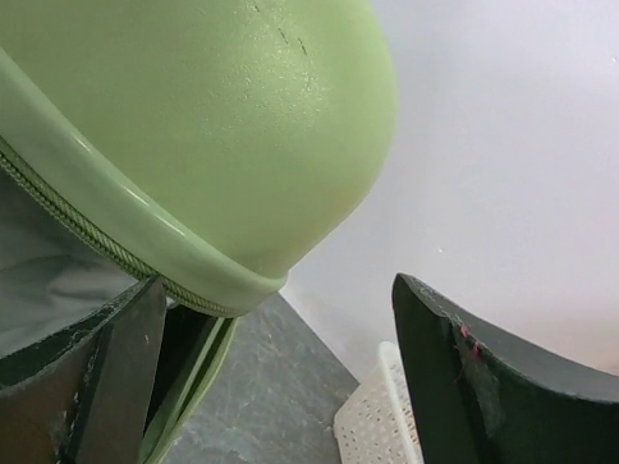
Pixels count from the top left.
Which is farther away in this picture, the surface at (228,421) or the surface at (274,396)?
the surface at (274,396)

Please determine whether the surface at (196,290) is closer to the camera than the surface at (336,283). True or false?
true

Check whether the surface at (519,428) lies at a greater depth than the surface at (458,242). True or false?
false

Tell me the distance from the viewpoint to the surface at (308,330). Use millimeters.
666 mm

